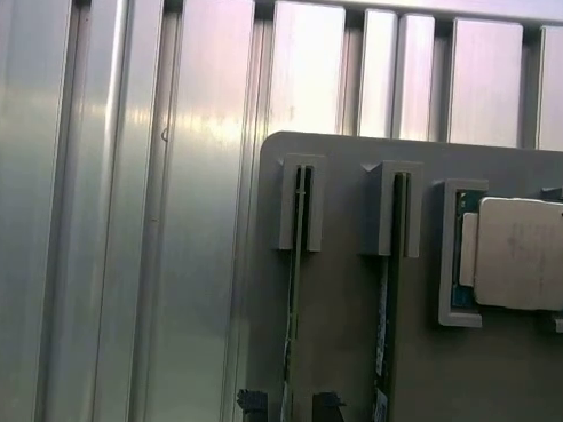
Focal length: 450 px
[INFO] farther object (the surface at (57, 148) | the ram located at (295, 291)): surface at (57, 148)
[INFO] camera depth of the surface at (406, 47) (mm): 204
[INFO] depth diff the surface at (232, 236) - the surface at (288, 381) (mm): 26
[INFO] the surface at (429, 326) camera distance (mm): 183
